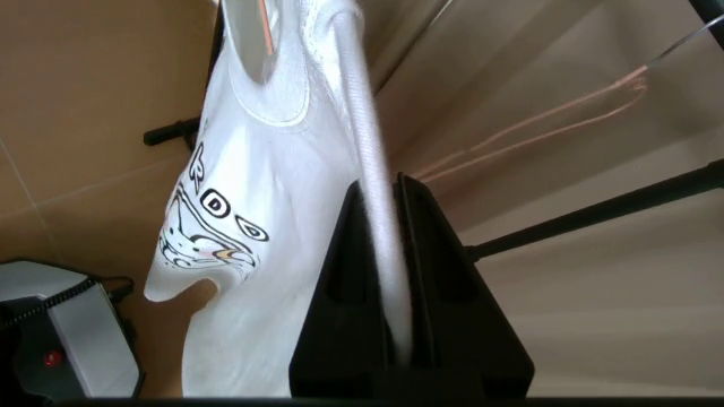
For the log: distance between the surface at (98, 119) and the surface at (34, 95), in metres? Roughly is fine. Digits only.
0.18
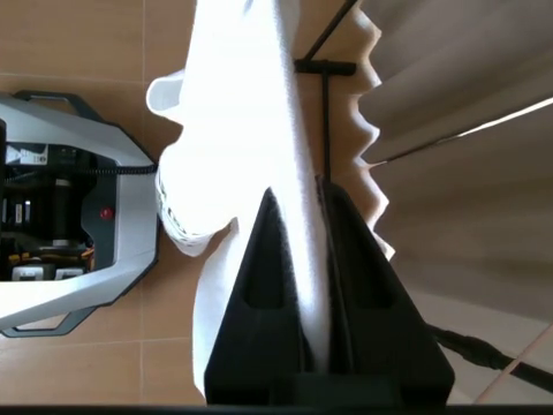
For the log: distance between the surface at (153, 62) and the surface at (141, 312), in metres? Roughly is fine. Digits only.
0.81
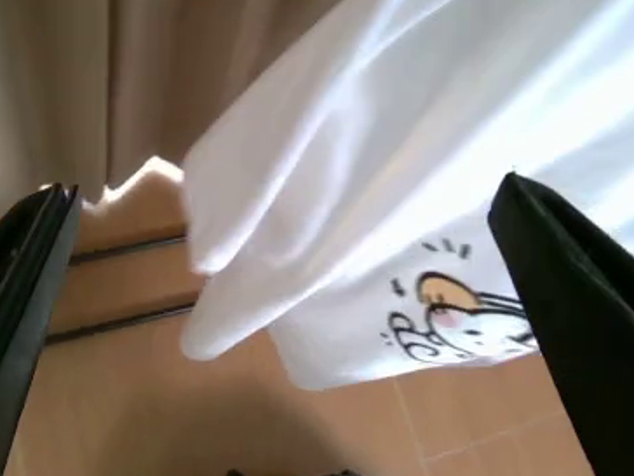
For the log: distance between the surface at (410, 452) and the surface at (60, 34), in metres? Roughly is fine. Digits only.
1.11
